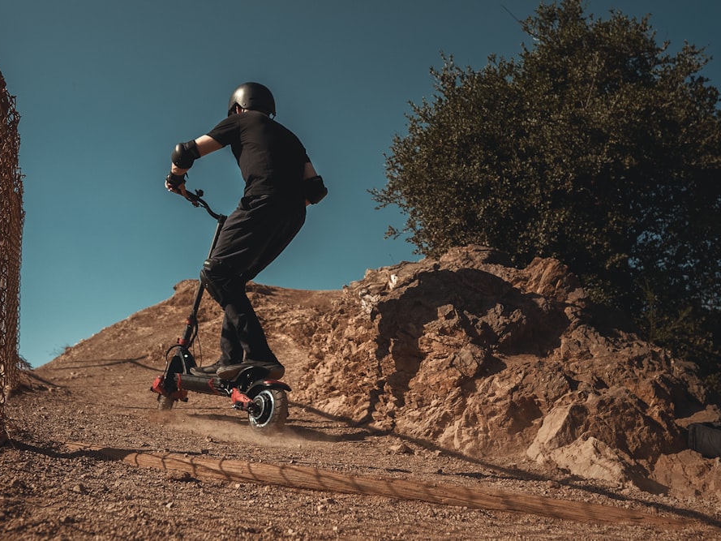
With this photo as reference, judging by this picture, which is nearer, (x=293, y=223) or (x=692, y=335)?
(x=293, y=223)

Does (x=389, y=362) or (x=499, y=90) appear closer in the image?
(x=389, y=362)

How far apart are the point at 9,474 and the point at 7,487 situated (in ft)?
1.19

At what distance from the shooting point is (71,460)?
4.52 metres

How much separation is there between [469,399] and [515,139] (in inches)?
302

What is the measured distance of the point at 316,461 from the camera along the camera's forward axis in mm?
5719

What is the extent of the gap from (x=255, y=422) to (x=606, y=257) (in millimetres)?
10664

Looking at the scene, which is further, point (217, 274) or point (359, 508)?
point (217, 274)

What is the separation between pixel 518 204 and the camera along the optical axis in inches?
522

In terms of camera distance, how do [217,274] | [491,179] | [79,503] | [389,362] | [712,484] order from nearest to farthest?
[79,503] < [217,274] < [712,484] < [389,362] < [491,179]

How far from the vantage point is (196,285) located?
15.9m

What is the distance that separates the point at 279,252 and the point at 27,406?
438 centimetres

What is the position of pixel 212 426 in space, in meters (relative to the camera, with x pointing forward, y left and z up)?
(7.85, 1.89, -1.99)

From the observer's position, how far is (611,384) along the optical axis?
786 cm

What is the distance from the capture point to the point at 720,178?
14.4 m

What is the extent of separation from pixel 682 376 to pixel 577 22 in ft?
36.2

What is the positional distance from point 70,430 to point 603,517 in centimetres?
481

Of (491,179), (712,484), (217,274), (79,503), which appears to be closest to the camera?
(79,503)

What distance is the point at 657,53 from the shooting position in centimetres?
1534

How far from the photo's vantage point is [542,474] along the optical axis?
6440mm

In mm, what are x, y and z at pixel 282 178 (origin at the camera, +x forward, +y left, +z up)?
(5336, 678, 798)

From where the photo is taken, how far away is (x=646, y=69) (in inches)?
603

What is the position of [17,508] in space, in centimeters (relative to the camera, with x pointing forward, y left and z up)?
(324, 181, -126)
